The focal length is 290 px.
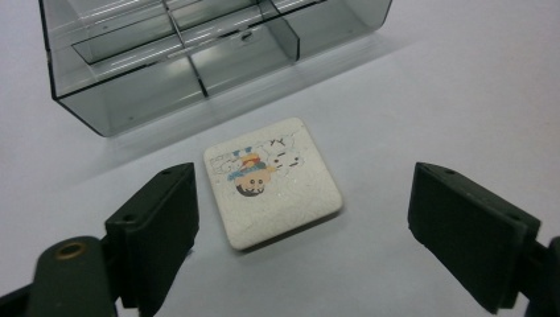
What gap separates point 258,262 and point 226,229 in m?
0.022

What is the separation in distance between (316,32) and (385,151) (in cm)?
7.9

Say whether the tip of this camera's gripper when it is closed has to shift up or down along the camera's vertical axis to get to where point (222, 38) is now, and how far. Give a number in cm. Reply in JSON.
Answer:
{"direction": "up", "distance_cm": 6.5}

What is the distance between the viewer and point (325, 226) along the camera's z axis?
141mm

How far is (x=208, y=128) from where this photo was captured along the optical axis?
0.169 meters

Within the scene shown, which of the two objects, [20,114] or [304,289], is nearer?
[304,289]

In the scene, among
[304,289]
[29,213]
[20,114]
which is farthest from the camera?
[20,114]

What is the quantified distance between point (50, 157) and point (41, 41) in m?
0.106

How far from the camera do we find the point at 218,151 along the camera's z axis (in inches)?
6.19

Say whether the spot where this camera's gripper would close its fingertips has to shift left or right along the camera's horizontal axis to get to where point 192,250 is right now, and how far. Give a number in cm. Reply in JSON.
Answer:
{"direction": "left", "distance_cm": 5.2}

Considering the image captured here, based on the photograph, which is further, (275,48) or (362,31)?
(362,31)

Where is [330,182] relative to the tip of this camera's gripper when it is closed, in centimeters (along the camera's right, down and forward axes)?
(1.6, 0.5, 3.3)

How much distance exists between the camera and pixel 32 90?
188 mm

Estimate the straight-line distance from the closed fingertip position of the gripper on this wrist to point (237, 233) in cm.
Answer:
4.7

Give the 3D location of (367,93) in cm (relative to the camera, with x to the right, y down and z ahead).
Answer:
(5.4, -4.1, 17.7)

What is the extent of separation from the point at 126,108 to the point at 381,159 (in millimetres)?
138

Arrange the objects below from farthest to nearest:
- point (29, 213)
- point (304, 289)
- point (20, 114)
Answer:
point (20, 114) > point (29, 213) > point (304, 289)

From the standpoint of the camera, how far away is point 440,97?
0.173 meters

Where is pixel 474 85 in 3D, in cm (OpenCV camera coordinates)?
(12.1, -4.6, 17.6)

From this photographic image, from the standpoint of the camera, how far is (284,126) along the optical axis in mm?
163

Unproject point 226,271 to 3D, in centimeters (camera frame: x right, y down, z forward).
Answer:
(-2.5, 5.2, 13.3)

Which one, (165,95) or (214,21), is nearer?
(165,95)

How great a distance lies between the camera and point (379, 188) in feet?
0.487

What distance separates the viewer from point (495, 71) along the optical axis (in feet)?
0.593

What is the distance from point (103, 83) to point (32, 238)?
3.48 inches

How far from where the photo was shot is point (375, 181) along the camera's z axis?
0.150 metres

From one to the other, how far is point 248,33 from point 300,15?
0.029 metres
